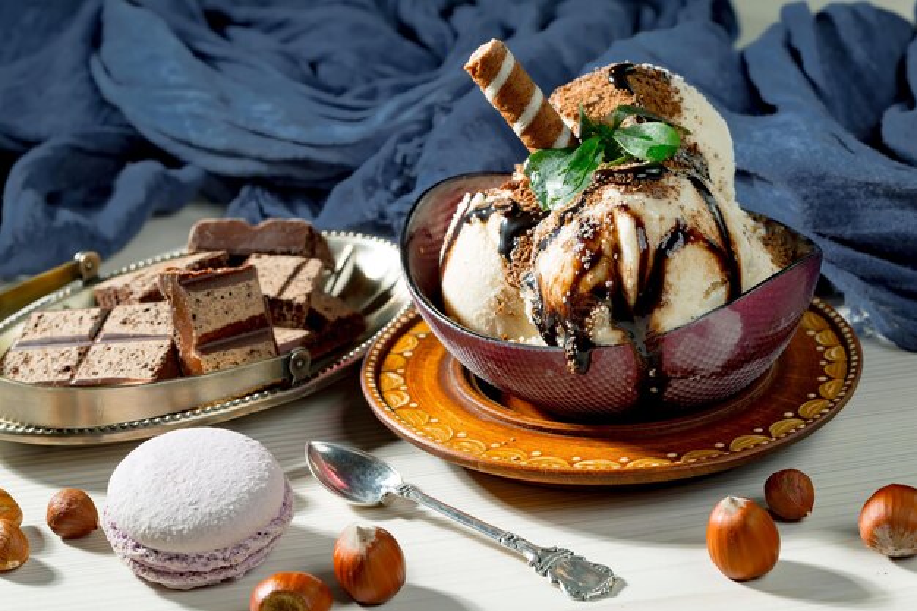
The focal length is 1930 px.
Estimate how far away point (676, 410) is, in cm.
59.1
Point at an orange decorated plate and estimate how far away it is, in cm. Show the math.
Pixel: (604, 449)
Opposite edges: (375, 413), (850, 396)
Size in pixels = √((850 - 375)² + (413 - 396)²) = 475 px
True size ≈ 14.6 cm
Distance = focal length × true size / size in pixels = 1930 × 14.6 / 475 = 59.3 cm
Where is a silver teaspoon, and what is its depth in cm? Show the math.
Pixel: (388, 482)
Opposite edges: (306, 450), (611, 591)
Size in pixels = √((611 - 306)² + (591 - 450)²) = 336 px
True size ≈ 10.3 cm
Distance = focal length × true size / size in pixels = 1930 × 10.3 / 336 = 59.2 cm
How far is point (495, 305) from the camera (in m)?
0.604
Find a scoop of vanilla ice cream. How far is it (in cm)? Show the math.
Pixel: (632, 261)
Opposite edges: (526, 293), (728, 232)
Size in pixels = √((728 - 526)² + (293 - 232)²) = 211 px
True size ≈ 6.2 cm
Distance = focal length × true size / size in pixels = 1930 × 6.2 / 211 = 56.7 cm
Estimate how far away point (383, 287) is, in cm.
73.1
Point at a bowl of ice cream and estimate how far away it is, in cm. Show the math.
Pixel: (613, 265)
Opposite edges: (405, 268), (818, 265)
Size in pixels = √((818 - 405)² + (268 - 265)²) = 413 px
True size ≈ 12.4 cm
Distance = focal length × true size / size in pixels = 1930 × 12.4 / 413 = 57.9 cm
